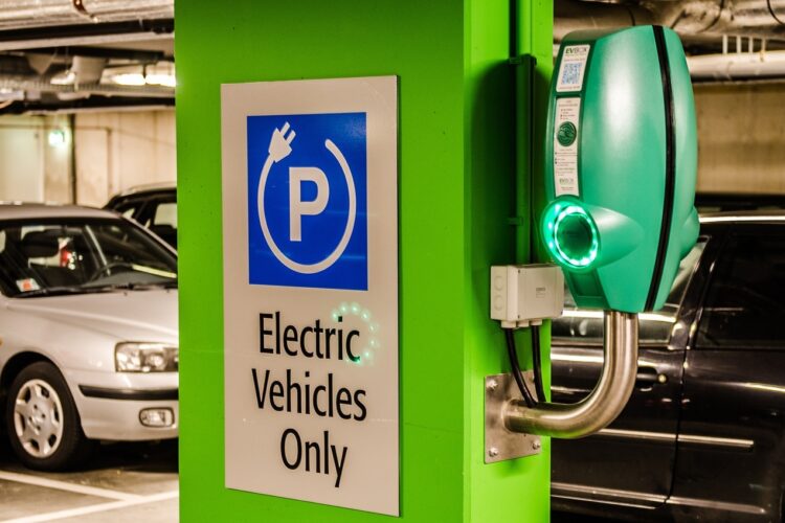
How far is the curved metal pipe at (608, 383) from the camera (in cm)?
485.5
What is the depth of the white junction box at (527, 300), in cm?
507.5
